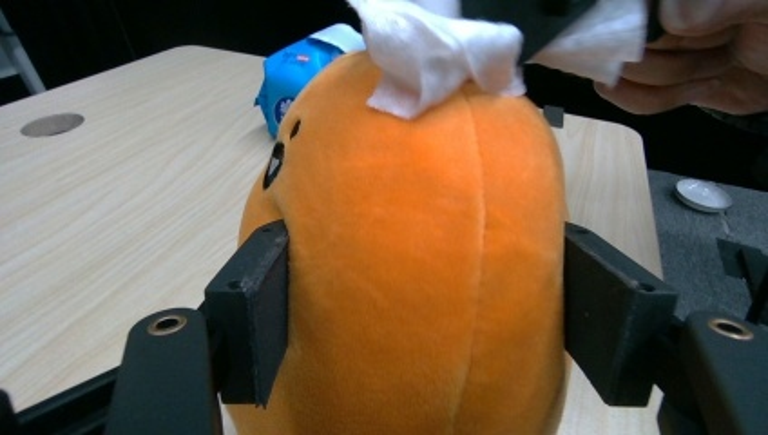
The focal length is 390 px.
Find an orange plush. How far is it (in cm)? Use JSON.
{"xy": [417, 202], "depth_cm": 7.3}
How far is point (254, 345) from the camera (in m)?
0.066
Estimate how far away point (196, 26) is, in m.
1.196
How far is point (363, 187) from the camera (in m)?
0.076
